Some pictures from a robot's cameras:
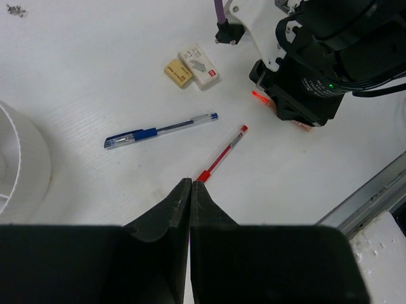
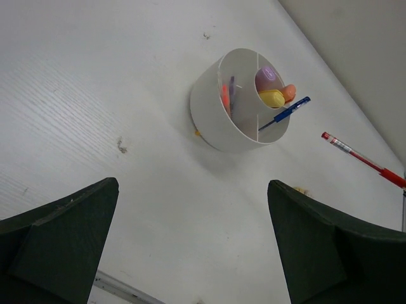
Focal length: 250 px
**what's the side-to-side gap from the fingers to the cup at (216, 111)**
Right: 25 millimetres.

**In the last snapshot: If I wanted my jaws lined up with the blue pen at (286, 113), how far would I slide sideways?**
Right: 138 millimetres.

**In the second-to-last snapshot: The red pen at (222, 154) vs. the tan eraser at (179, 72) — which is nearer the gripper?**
The red pen.

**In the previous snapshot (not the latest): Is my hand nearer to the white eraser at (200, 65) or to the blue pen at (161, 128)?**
The blue pen.

